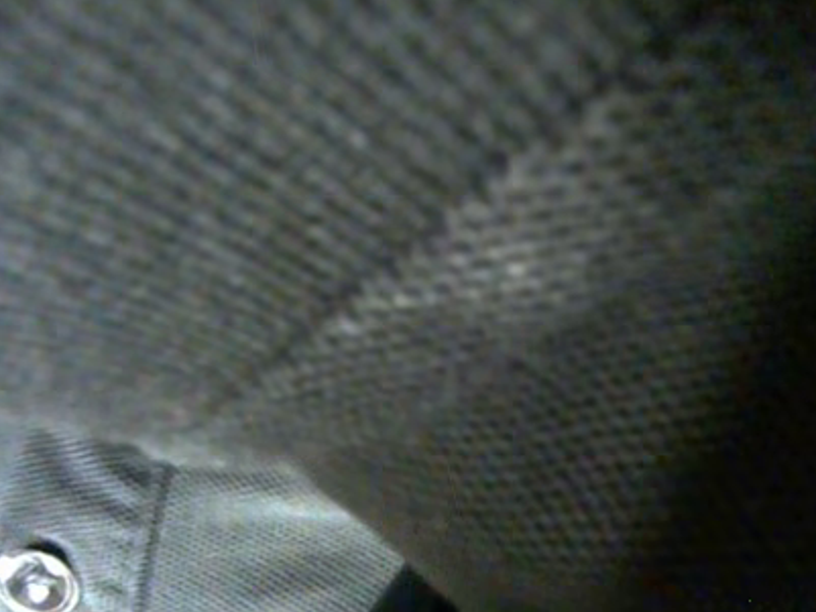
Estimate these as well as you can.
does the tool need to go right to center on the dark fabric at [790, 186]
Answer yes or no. yes
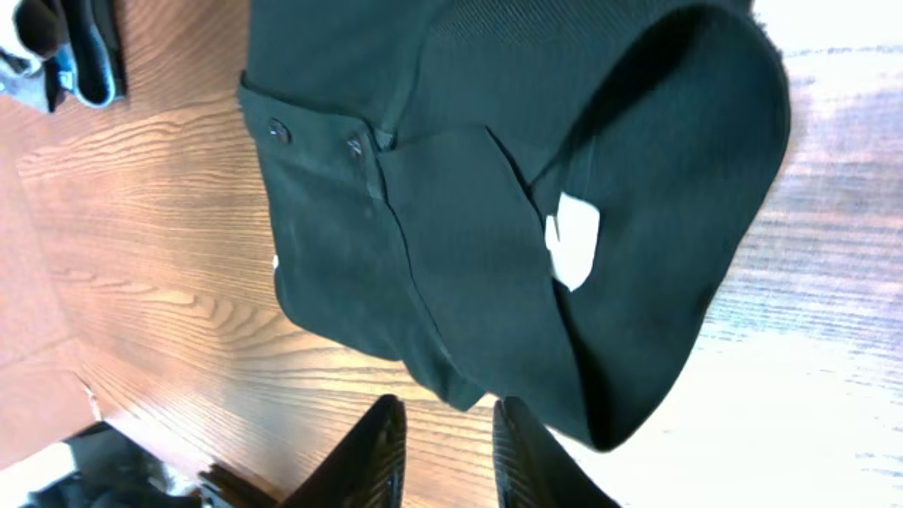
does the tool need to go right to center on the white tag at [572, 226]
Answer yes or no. yes
